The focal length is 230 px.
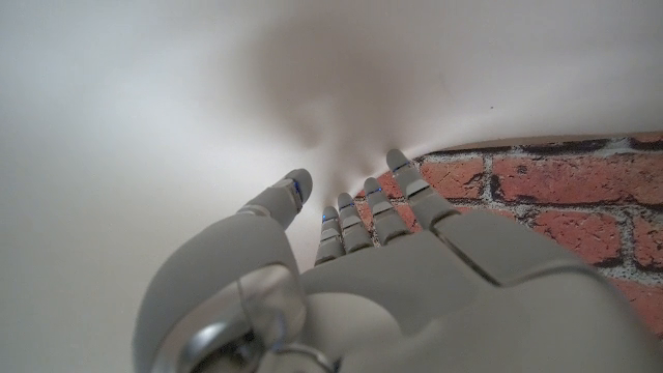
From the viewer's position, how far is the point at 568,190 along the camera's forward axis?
0.976 ft

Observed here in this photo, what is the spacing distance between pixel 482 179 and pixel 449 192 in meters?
0.047

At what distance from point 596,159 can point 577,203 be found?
5.6cm

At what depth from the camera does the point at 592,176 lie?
0.951 feet

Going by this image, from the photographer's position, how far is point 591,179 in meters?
0.290

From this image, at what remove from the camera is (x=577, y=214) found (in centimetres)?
29.0

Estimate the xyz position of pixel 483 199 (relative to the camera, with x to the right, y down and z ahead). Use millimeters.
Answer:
(228, 9, 335)

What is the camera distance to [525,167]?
32.0cm

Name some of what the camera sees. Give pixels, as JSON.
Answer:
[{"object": "foam", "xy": [207, 93]}]

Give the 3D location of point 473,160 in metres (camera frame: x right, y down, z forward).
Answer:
(0.222, -0.045, 0.347)

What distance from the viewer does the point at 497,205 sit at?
326 mm

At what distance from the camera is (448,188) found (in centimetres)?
35.7

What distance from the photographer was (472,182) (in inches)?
13.53
